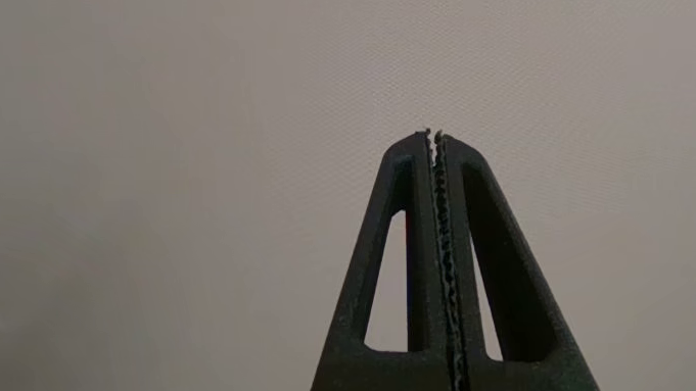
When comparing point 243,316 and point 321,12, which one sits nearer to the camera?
point 321,12

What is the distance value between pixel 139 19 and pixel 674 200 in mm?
328

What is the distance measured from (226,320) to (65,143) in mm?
196

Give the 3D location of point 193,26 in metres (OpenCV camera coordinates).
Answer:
(-0.080, -0.089, 0.347)

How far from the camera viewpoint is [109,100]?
0.387 metres

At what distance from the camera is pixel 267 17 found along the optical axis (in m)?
0.340

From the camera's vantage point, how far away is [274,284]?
49.8 cm

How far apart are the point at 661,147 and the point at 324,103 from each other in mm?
195

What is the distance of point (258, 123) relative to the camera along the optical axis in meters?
0.389

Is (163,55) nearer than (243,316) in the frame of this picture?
Yes

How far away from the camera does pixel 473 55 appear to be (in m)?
0.343

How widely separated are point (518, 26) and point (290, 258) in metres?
0.233

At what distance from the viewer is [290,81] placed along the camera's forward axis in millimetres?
366

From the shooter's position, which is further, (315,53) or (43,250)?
(43,250)

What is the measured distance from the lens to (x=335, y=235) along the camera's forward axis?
0.452 meters

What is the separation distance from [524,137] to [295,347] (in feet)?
0.922

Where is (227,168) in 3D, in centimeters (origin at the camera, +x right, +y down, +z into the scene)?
(-7.5, -1.7, 41.7)

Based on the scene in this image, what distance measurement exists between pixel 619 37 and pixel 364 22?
0.424 ft

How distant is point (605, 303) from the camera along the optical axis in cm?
47.6

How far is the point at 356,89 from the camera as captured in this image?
0.366 m

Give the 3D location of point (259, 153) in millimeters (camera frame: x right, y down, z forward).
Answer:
(-54, -26, 406)
